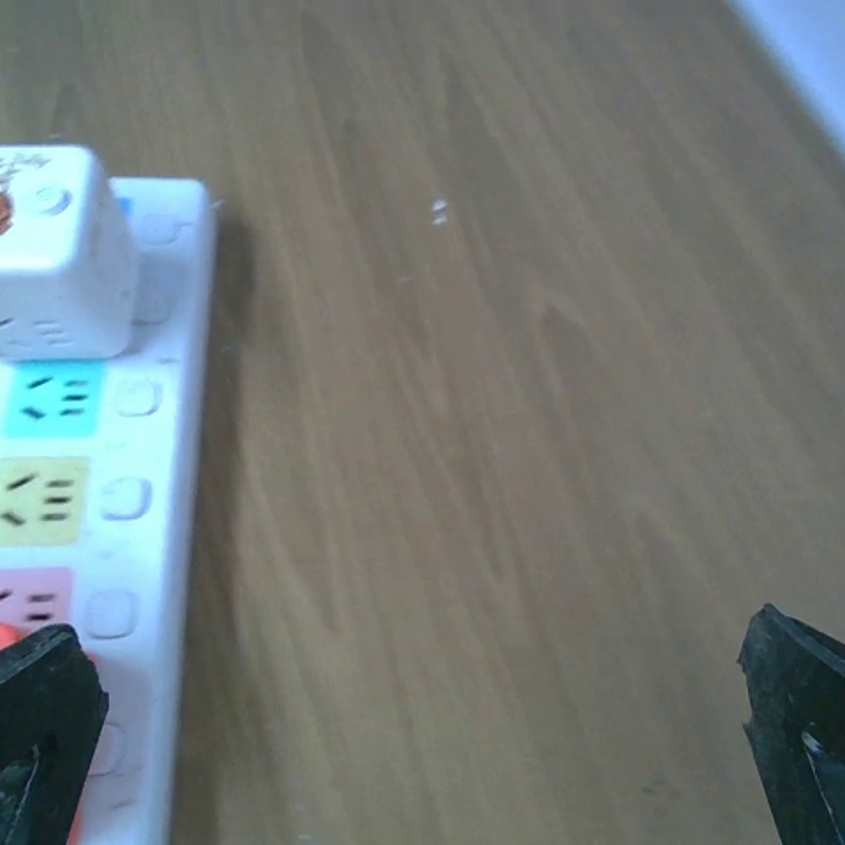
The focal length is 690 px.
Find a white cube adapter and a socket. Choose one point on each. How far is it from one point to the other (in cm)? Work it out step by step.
White cube adapter: at (20, 247), depth ≈ 22.0 cm
Socket: at (83, 530), depth ≈ 24.5 cm
Gap in the image plane ≈ 9.5 cm
Depth gap = 24.5 - 22.0 = 2.5 cm
Straight-line distance = √(gap in the image plane² + depth gap²) = √(9.5² + 2.5²) = 9.8 cm
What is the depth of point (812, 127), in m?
0.426
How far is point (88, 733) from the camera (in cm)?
9.2
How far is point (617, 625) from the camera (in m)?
0.281
